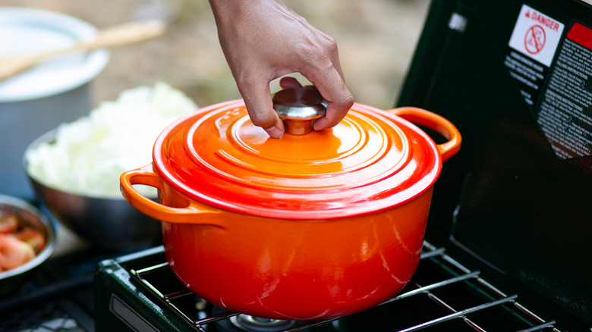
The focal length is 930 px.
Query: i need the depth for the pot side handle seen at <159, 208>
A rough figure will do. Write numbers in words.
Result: Seventy-four centimetres
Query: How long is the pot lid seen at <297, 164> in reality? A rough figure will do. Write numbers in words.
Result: Twenty-four centimetres
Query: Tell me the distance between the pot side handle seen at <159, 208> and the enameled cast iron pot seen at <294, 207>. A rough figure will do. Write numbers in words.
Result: Eleven centimetres
